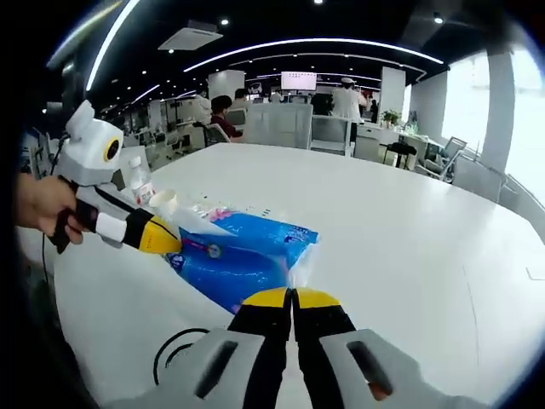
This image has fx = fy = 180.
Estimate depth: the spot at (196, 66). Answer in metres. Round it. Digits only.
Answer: 3.59
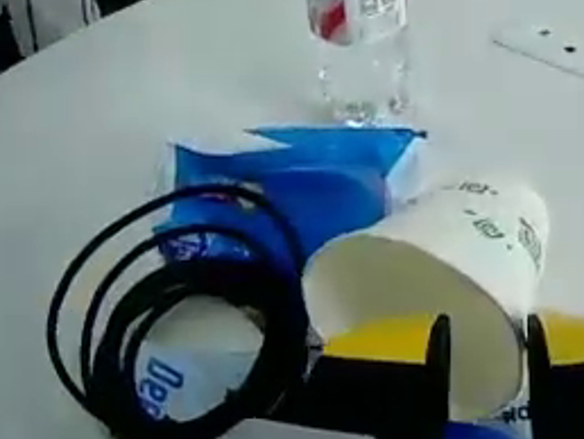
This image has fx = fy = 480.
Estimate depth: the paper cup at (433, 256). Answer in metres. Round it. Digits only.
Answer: 0.12
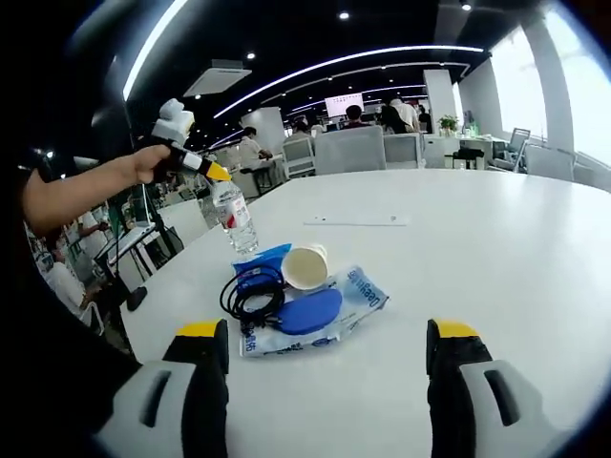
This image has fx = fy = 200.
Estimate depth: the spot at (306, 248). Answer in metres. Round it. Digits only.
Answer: 0.33
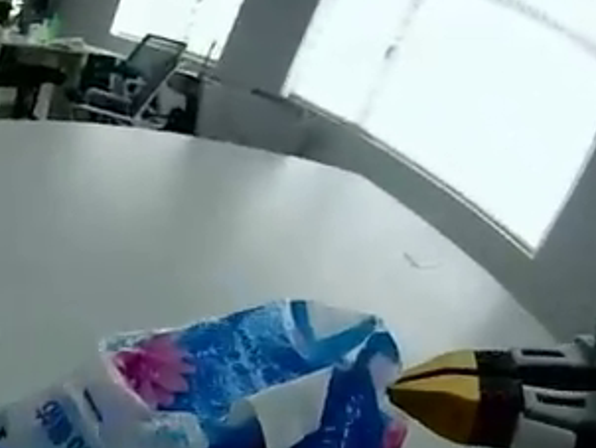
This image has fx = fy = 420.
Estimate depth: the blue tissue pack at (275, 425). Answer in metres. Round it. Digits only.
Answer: 0.11
